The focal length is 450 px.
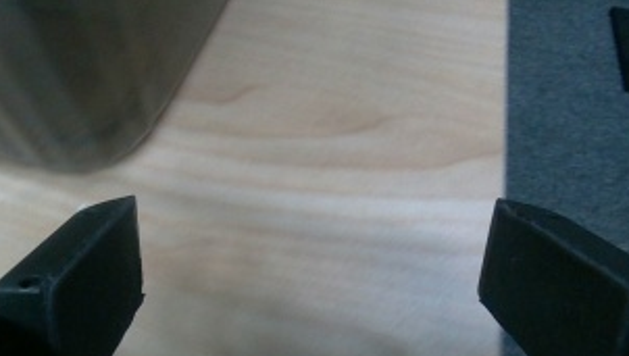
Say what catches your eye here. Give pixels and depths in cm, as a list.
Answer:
- blurred container [21, 48]: 10.0 cm

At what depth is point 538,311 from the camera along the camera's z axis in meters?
0.080

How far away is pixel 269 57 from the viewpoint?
184 millimetres

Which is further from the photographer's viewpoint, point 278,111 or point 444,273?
point 278,111

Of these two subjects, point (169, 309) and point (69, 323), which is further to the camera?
point (169, 309)

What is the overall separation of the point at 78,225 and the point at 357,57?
0.459 ft

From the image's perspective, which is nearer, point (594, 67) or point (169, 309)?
point (169, 309)

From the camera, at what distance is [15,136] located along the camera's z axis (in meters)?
0.129

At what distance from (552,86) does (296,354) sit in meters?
1.139

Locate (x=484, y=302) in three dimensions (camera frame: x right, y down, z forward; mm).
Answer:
(34, 26, 95)

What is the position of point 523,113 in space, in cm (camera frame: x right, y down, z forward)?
(44.8, -13.7, 103.8)

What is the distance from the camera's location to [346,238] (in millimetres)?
140

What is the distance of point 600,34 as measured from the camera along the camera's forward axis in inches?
47.66

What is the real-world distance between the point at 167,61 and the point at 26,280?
114 mm

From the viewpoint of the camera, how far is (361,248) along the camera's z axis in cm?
13.9

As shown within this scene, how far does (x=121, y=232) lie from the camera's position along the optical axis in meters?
0.078

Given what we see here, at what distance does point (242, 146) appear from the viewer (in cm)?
15.7
